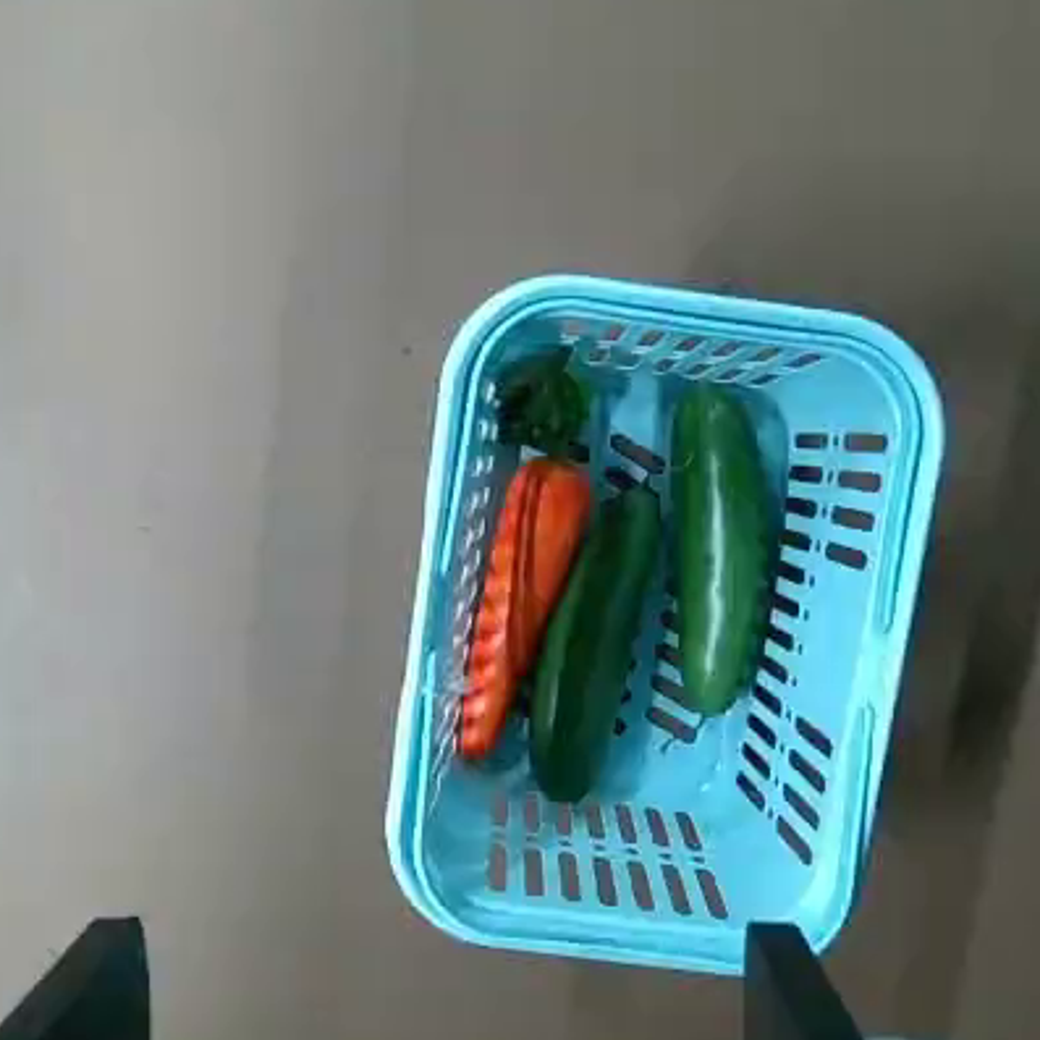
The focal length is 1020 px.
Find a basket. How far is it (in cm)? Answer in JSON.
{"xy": [724, 821], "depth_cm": 53.3}
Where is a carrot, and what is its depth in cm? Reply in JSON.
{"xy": [543, 512], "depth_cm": 50.8}
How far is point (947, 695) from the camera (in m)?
0.570
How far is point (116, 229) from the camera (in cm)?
52.8
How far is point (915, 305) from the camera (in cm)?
53.8
